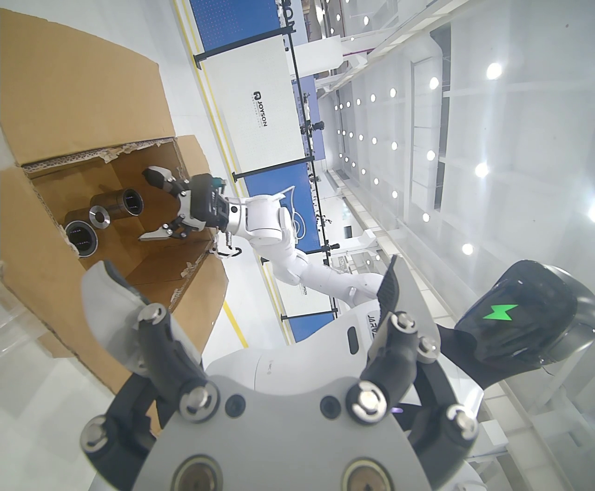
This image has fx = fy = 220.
Would pixel (243,189) be farther from the viewpoint than pixel (510,219)?
Answer: no
Would pixel (523,193) be farther from the viewpoint than pixel (202,137)?
Answer: yes
For this image, determine the depth of pixel (503,87).
Answer: 3.63 meters
Find the distance between pixel (504,124) and the camera.
Answer: 3.78 meters
